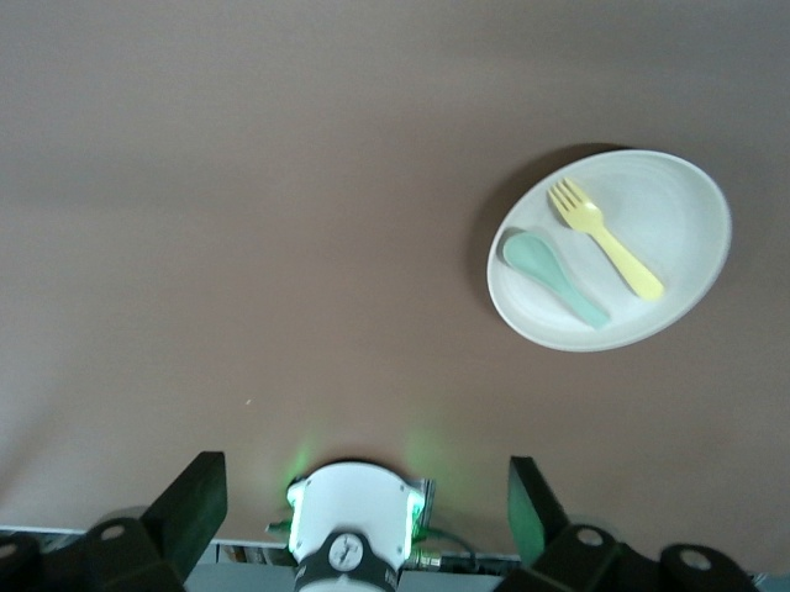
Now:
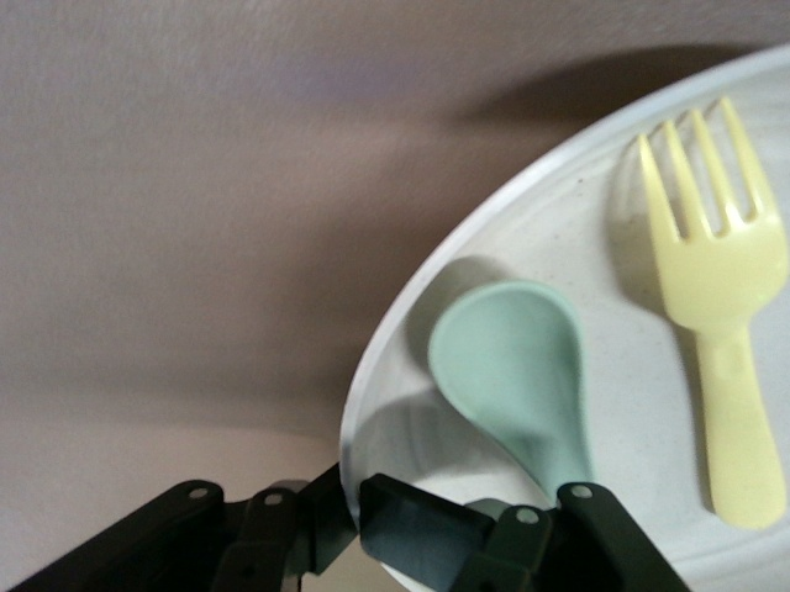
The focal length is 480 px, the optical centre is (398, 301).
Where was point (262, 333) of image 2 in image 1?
[487, 136]
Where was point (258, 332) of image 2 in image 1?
[486, 135]
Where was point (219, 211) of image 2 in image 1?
[488, 79]
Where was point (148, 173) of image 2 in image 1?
[465, 61]
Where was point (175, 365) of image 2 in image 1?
[443, 153]
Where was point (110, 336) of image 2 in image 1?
[419, 136]
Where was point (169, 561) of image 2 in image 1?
on the gripper
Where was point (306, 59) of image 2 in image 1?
[538, 21]
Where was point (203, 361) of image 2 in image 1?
[456, 151]
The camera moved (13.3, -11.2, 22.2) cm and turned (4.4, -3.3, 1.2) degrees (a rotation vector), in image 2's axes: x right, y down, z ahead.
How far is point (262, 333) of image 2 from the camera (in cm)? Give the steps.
Same point in image 1: (487, 136)
Lens distortion: small
With the camera's turn undone = (487, 136) rotated by (-4.4, 3.3, -1.2) degrees = (510, 172)
Disparity in x = 510 - 262 = 248 px
Pixels from centre = 510 - 398 = 112 px
Depth = (focal length * move right - pixels from centre * move ahead) / disparity = (480 * 13.3 - 112 * 22.2) / 248 = (6384 - 2486.4) / 248 = 3897.6 / 248 = 15.7 cm
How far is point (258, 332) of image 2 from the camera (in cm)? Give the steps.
Same point in image 1: (486, 135)
Lens distortion: small
With the camera's turn undone = (486, 135) rotated by (-4.4, 3.3, -1.2) degrees = (509, 172)
Disparity in x = 509 - 258 = 251 px
Pixels from centre = 509 - 398 = 111 px
Depth = (focal length * move right - pixels from centre * move ahead) / disparity = (480 * 13.3 - 111 * 22.2) / 251 = (6384 - 2464.2) / 251 = 3919.8 / 251 = 15.6 cm
